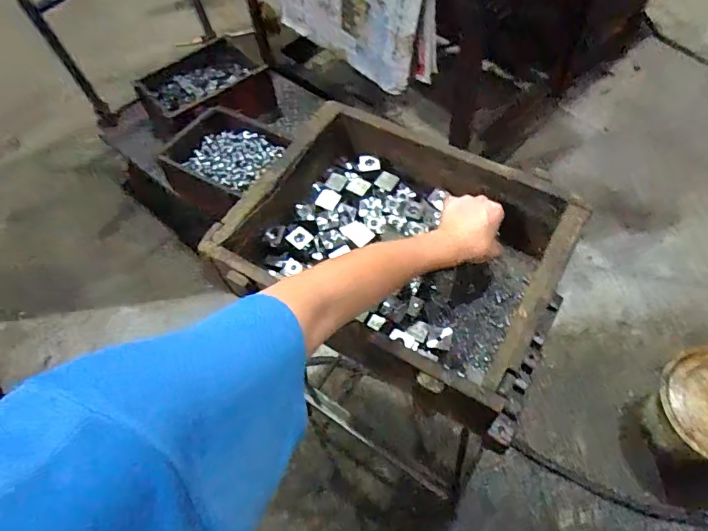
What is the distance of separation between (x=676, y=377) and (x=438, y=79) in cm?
129.5

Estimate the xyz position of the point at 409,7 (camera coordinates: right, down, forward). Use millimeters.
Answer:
(146, -674, 1224)

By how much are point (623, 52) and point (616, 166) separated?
0.782 meters

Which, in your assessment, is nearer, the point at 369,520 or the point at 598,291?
the point at 369,520

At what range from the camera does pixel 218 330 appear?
12.68 inches

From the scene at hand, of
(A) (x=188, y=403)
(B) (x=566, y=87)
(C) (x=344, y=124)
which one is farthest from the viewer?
(B) (x=566, y=87)

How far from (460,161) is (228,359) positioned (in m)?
0.431

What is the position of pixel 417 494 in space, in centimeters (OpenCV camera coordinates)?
(15.6, 55.3, 113.0)

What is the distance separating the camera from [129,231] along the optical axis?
6.188 ft

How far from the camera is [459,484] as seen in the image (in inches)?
44.00

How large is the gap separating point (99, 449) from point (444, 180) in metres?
0.545

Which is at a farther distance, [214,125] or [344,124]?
[214,125]

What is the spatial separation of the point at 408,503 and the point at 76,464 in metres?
1.076

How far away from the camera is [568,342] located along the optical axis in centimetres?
134.9

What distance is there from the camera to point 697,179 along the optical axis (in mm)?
1983

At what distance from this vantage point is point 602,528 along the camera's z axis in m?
1.107

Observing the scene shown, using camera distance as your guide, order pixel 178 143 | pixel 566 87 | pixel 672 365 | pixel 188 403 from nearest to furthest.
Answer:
pixel 188 403, pixel 672 365, pixel 178 143, pixel 566 87

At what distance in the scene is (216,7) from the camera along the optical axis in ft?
7.560

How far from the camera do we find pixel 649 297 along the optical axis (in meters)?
1.401

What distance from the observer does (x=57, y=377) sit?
233 mm

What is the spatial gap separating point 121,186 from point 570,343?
172.9 cm

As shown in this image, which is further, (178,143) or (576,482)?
(178,143)

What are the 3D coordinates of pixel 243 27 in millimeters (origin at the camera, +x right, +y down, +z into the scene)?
(-527, -1141, 2282)
